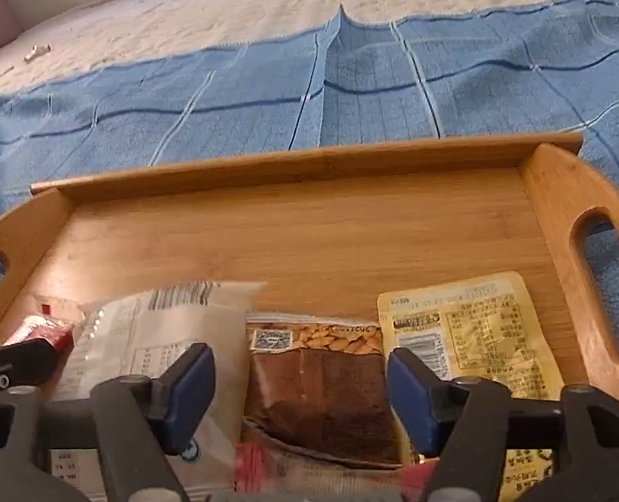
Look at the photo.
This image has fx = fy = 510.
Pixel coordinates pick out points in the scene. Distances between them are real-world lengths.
The spot at <422, 92> and the spot at <326, 93> are 0.077 m apart.
The spot at <53, 202> and the spot at <276, 225> are 0.169 m apart.
The spot at <582, 98> and the spot at <255, 307> are 0.291 m apart.
The spot at <326, 93> sits deeper in the scene than the spot at <582, 98>, by 0.057 m.
Relative to the camera, the spot at <276, 225> sits at a depth of 0.279 m.
